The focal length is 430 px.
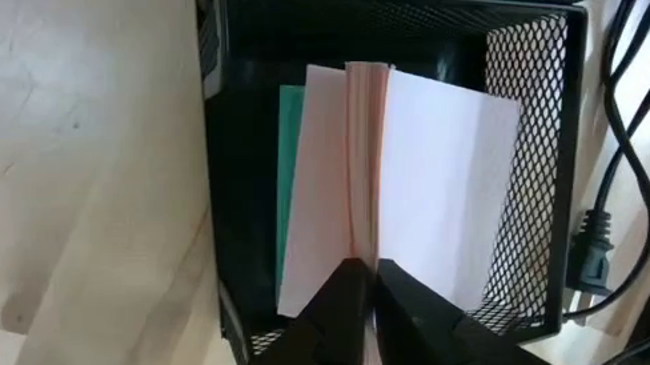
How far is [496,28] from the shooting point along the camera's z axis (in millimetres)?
150

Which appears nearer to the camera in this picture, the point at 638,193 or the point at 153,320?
the point at 153,320

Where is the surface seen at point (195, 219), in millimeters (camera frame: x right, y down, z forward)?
(-43, 12, 146)

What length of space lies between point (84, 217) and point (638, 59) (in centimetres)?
23.9

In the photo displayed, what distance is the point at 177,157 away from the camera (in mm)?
141

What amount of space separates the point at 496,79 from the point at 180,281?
0.13m

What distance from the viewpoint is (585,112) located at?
194 mm

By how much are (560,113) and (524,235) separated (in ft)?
0.14

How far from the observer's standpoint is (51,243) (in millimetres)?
133

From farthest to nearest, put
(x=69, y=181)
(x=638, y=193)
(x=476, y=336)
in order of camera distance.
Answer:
(x=638, y=193), (x=69, y=181), (x=476, y=336)

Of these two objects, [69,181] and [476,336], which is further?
[69,181]

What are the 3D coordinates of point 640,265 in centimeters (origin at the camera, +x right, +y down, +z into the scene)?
(13.7, 3.6, 18.1)

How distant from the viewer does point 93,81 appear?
0.13m

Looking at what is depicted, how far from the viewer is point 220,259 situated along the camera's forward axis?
14.9cm

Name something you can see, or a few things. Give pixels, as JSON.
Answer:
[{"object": "black cable", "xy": [605, 219]}]

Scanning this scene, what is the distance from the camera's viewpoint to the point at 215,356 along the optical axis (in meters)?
0.15

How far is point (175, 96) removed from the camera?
0.14 meters

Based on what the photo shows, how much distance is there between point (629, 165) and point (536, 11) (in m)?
0.12
